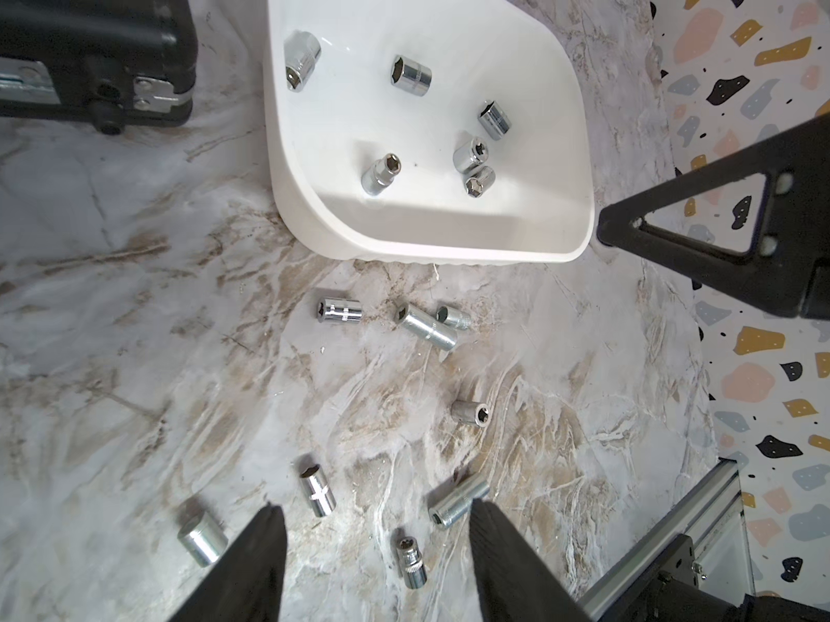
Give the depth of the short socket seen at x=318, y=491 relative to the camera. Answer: 20 cm
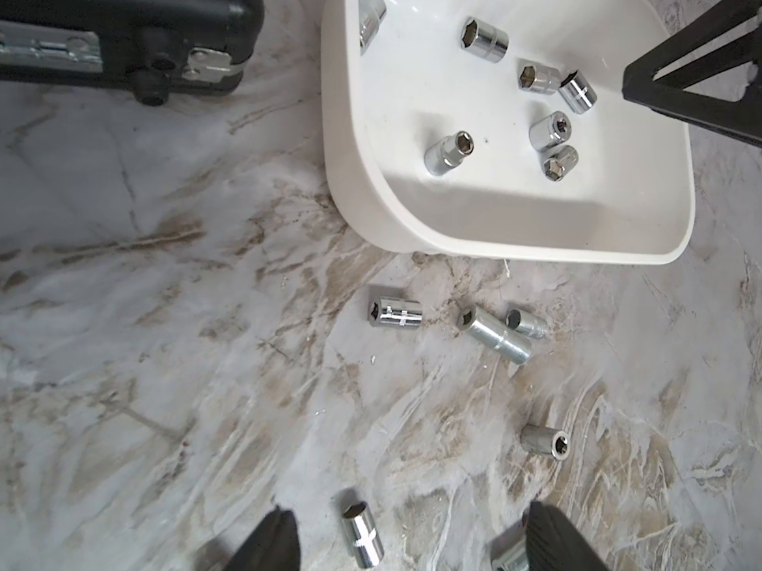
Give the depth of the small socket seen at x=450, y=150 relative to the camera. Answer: 24 cm
